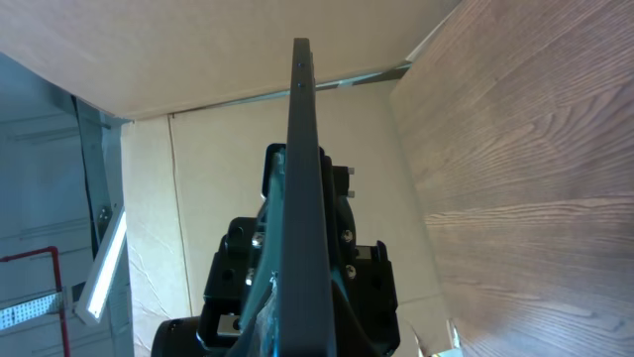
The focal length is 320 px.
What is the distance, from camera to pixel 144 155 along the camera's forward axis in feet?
2.81

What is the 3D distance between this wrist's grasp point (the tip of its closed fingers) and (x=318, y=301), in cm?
3.3

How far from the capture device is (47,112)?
2.54m

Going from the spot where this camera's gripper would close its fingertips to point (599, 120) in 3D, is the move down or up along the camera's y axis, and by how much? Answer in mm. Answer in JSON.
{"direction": "up", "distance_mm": 104}

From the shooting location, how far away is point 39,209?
8.217ft

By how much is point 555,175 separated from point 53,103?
3.17 metres

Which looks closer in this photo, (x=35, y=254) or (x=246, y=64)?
(x=246, y=64)

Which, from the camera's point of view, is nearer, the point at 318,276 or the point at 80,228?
the point at 318,276

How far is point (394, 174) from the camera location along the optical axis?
36.91 inches

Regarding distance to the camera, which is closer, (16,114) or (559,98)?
(559,98)

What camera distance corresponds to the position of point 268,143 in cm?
89.4

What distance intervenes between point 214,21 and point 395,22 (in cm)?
34.3

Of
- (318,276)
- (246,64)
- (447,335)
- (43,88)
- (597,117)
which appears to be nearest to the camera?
(318,276)

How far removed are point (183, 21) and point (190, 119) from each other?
17.14 inches

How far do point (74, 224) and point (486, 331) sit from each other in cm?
293.0

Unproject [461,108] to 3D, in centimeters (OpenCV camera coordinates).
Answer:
(29.4, -13.7, 64.1)

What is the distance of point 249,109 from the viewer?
90.0 centimetres

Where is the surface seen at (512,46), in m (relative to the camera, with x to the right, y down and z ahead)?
(0.302, -0.199, 0.484)

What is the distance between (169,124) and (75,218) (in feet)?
7.57

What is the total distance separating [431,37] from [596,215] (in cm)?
46.6

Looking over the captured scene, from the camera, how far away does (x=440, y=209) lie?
824mm

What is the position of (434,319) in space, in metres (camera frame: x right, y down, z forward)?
(0.343, 0.407, 0.912)

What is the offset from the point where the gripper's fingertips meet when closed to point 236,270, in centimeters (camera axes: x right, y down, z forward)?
(-4.4, 1.8, 8.6)

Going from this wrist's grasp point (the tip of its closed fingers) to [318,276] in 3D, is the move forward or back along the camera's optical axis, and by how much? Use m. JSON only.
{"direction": "back", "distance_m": 0.027}

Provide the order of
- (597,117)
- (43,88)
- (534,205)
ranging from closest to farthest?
(597,117), (534,205), (43,88)

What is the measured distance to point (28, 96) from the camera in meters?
2.36

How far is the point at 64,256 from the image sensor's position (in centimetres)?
249.6
